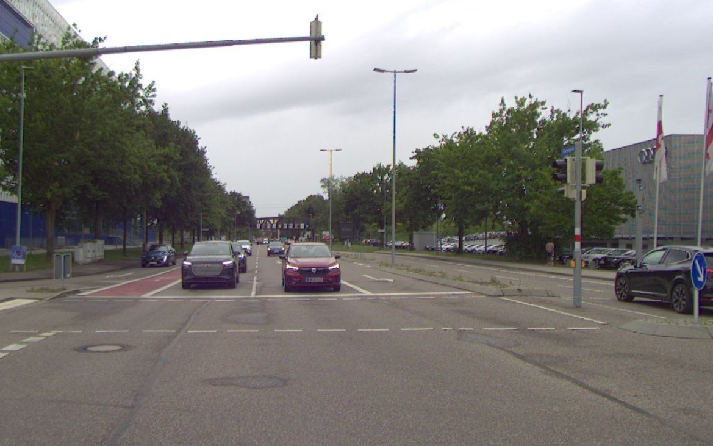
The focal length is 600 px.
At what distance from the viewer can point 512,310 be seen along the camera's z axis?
12.5 m

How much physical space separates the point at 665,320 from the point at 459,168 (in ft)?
129

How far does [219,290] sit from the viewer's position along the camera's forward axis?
17162 millimetres

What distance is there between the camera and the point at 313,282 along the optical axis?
19.6 meters

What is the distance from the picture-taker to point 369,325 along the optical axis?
10.2 metres

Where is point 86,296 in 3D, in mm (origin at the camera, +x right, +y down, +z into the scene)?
(-6878, 1820, 14545)

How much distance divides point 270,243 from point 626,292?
155 ft

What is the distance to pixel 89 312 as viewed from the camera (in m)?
11.2

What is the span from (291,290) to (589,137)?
30102 mm

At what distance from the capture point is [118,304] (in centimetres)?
1296

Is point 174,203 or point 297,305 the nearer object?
point 297,305

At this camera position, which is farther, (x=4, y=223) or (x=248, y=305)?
(x=4, y=223)

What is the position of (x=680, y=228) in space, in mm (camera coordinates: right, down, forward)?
(30157, 493, 61448)

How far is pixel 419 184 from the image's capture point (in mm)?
62729

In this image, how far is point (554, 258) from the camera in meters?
42.0

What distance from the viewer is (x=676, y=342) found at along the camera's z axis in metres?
9.07

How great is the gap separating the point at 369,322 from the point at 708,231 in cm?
5866

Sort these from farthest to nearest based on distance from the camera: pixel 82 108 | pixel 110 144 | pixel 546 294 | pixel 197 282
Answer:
1. pixel 110 144
2. pixel 82 108
3. pixel 197 282
4. pixel 546 294

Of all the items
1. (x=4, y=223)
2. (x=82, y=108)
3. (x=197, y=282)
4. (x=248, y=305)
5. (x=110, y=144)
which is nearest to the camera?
(x=248, y=305)

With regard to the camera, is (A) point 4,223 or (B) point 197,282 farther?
(A) point 4,223

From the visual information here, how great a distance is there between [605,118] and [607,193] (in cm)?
1037

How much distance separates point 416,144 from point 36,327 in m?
52.6

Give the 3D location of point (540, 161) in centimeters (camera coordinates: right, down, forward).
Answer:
(1282, -415, 4502)
